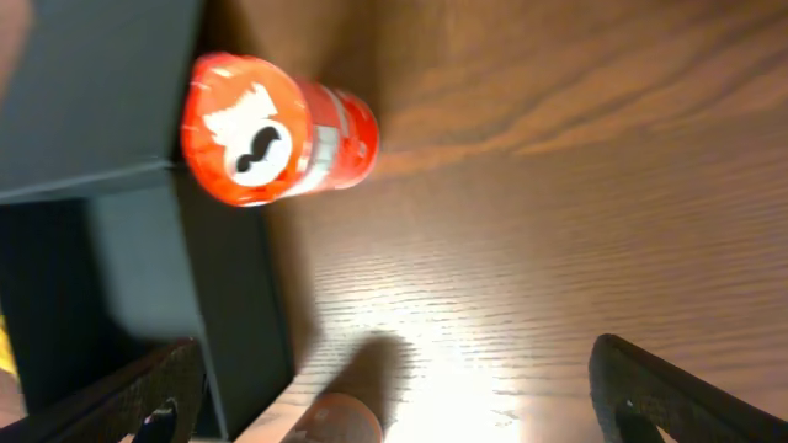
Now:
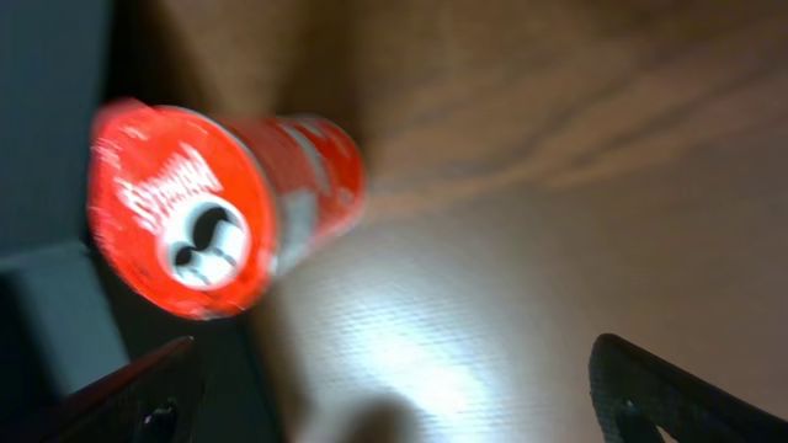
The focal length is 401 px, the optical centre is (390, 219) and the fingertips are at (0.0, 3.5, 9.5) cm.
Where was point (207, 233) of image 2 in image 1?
[262, 149]
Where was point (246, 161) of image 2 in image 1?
[297, 94]
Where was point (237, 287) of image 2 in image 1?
[277, 184]
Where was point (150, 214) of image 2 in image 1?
[225, 132]
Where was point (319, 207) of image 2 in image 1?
[341, 146]
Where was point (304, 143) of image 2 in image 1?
[335, 98]
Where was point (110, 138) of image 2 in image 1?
[204, 76]
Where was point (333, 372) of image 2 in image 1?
[338, 307]
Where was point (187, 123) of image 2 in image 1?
[260, 67]
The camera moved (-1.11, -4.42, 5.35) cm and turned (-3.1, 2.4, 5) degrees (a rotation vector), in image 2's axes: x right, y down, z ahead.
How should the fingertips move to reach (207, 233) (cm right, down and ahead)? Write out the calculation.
Match in image 1: (262, 149)
Lens distortion: small
Corrected for the turn = (262, 149) rotated by (3.1, -2.4, -5) degrees = (235, 138)
Shift in y = 138 - 233 = -95 px
Pixels from centre = 138 - 219 = -81 px
Depth = (focal length * move down - pixels from centre * move ahead) / shift = (401 * (-4.42) - (-81) * 5.35) / (-95) = (-1772.42 - (-433.35)) / (-95) = -1339.07 / (-95) = 14.1 cm
Right of the camera = (x - centre x) * depth / focal length = (207 - 390) * 14.1 / 401 = -6.4 cm
Down from the camera = (y - centre y) * depth / focal length = (233 - 219) * 14.1 / 401 = 0.5 cm
From the fingertips = (right, down, depth) - fingertips = (-6.4, 0.5, 14.1) - (0.0, 3.5, 9.5) = (-6.4, -3.0, 4.6) cm
Is that point where the fingertips would close? no
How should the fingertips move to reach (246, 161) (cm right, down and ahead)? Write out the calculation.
Match in image 1: (297, 94)
Lens distortion: small
Corrected for the turn = (297, 94) rotated by (3.1, -2.4, -5) degrees = (265, 78)
Shift in y = 78 - 161 = -83 px
Pixels from centre = 78 - 219 = -141 px
Depth = (focal length * move down - pixels from centre * move ahead) / shift = (401 * (-4.42) - (-141) * 5.35) / (-83) = (-1772.42 - (-754.35)) / (-83) = -1018.07 / (-83) = 12.3 cm
Right of the camera = (x - centre x) * depth / focal length = (246 - 390) * 12.3 / 401 = -4.4 cm
Down from the camera = (y - centre y) * depth / focal length = (161 - 219) * 12.3 / 401 = -1.8 cm
From the fingertips = (right, down, depth) - fingertips = (-4.4, -1.8, 12.3) - (0.0, 3.5, 9.5) = (-4.4, -5.3, 2.8) cm
Is that point where the fingertips would close? no
